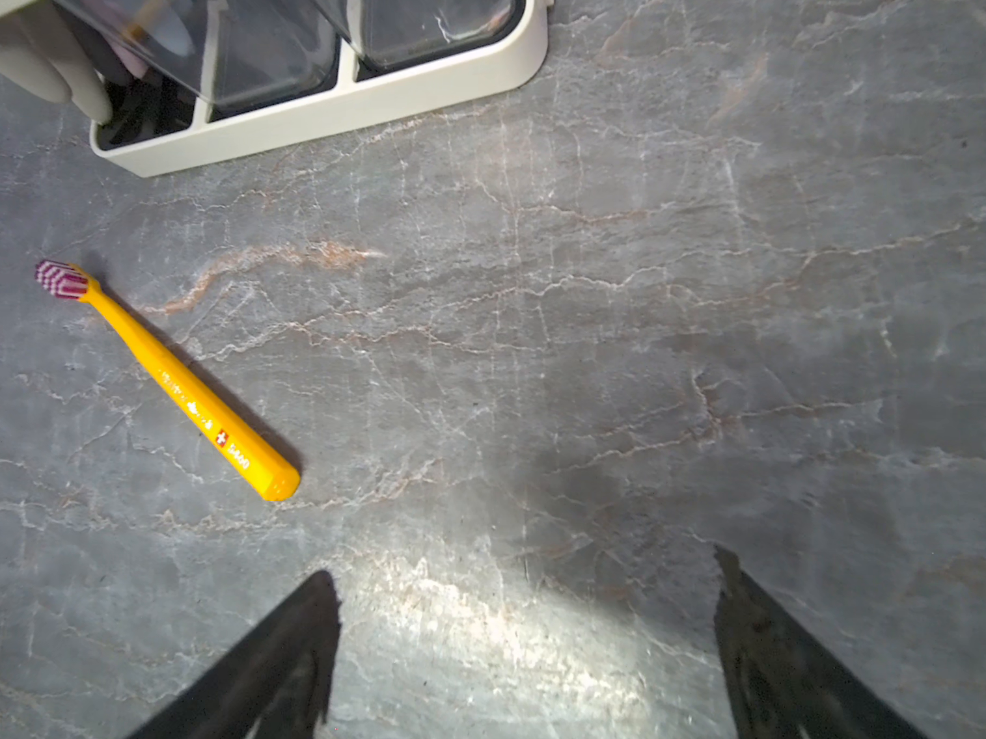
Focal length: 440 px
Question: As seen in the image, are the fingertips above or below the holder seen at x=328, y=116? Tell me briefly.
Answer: The fingertips appear below the holder seen at x=328, y=116 in the image.

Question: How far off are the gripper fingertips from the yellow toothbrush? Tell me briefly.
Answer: Estimated at 18.1 centimeters.

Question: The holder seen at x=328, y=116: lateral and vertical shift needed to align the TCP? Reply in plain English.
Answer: 8.4 centimeters to the left and 8.8 centimeters up to line up with the holder.

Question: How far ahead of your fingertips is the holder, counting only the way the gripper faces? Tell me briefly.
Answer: It's 14.4 centimeters.

